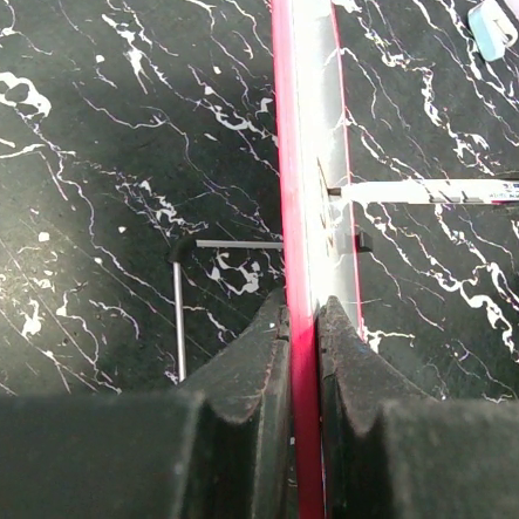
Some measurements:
- What's the forward offset of the thin L-shaped metal rod at [181, 308] from the fingertips along the tool axis? Reply in plain English.
- Around 11 cm forward.
- Which way must you shift to be aligned with the thin L-shaped metal rod at [181, 308]: left or right? Reply in plain English.
- That's left.
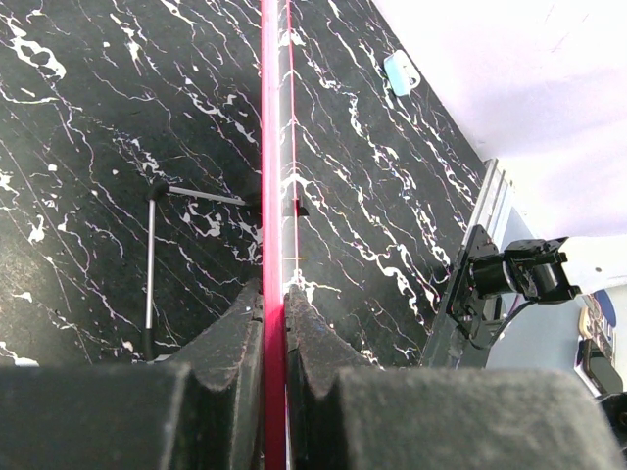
- What's the forward offset of the thin grey rod at [150, 264] from the fingertips along the tool axis? Reply in plain English.
- Around 13 cm forward.
- Which way must you shift to be aligned with the thin grey rod at [150, 264]: left or right? Reply in plain English.
- That's left.
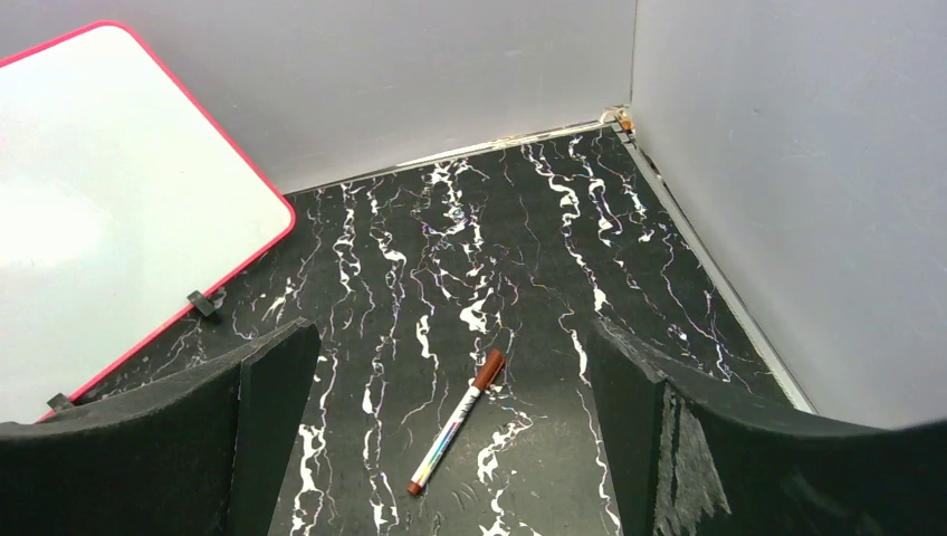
- What's the forward offset of the marker from the fingertips along the tool axis? Reply in plain English.
- Around 8 cm forward.
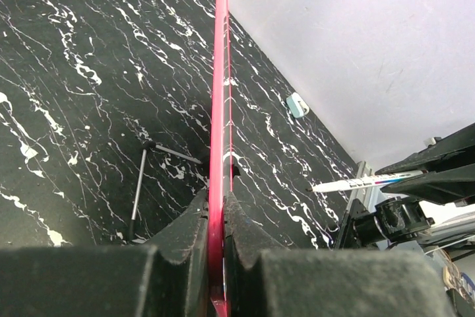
- What's the forward offset of the marker at [367, 181] from the fingertips along the tool axis? Reply in plain English.
- Around 8 cm forward.
